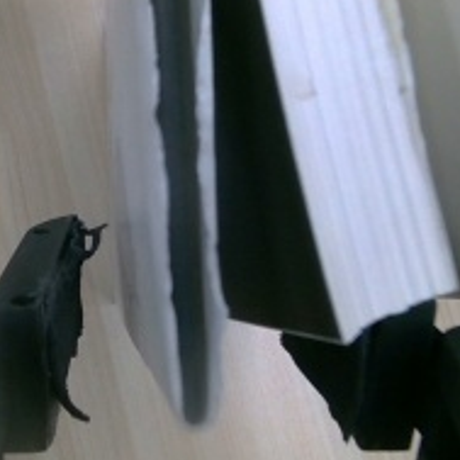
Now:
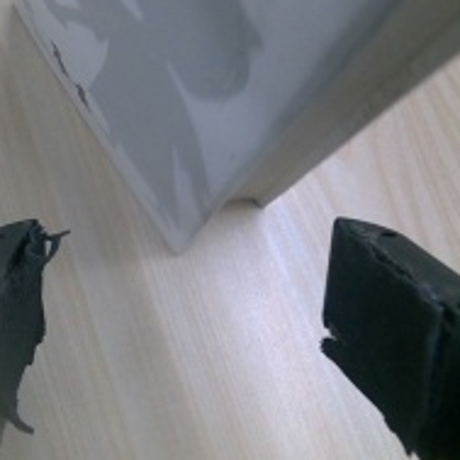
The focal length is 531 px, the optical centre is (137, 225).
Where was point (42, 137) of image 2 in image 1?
[76, 184]
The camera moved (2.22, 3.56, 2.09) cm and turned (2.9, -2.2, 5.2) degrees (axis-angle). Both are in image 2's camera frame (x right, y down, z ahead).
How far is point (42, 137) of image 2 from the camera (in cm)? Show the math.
Same point in image 1: (76, 184)
Lens distortion: small
Without the rotation = (76, 184) rotated by (-2.9, 2.2, -5.2) degrees = (94, 216)
Parallax in y = 216 − 137 = 79 px
Pixels from centre = 216 − 225 = -9 px
Depth = (focal length × move down − pixels from centre × move ahead) / parallax = (531 × 3.56 − (-9) × 2.09) / 79 = (1890.36 − (-18.81)) / 79 = 1909.17 / 79 = 24.2 cm
